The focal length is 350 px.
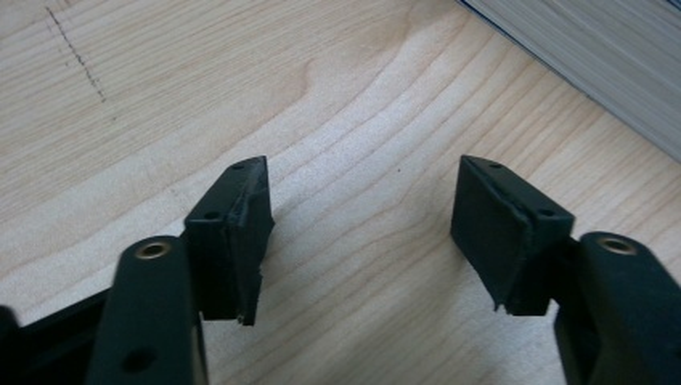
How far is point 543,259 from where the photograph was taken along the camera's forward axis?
0.072 metres

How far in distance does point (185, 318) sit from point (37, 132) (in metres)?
0.122

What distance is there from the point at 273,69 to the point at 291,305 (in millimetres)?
92

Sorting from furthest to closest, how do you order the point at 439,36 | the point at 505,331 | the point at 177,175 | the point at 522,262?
the point at 439,36 → the point at 177,175 → the point at 505,331 → the point at 522,262

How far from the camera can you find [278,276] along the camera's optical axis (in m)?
0.105

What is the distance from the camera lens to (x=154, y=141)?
0.412ft

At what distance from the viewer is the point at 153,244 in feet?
0.230

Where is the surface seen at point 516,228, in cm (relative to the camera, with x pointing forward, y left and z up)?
(7.3, -3.7, -0.8)

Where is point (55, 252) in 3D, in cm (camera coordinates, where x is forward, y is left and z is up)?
(10.8, 8.9, -1.9)

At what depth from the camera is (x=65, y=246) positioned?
0.109 meters

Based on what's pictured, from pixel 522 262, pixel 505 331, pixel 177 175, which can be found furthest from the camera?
pixel 177 175

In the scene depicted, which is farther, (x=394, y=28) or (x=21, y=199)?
(x=394, y=28)

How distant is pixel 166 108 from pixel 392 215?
0.309 ft

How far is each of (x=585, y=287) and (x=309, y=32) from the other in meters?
0.134

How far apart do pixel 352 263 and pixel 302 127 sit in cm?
5.3

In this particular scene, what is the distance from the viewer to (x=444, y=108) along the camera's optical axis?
0.132m

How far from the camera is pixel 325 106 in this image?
132mm

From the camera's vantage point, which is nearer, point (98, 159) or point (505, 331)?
point (505, 331)

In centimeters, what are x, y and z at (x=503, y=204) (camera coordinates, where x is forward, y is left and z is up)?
(7.7, -3.7, -0.3)

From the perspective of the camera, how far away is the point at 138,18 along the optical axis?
152 millimetres

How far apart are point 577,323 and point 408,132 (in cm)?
8.0

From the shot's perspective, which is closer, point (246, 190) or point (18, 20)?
point (246, 190)

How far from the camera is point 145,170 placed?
121 mm
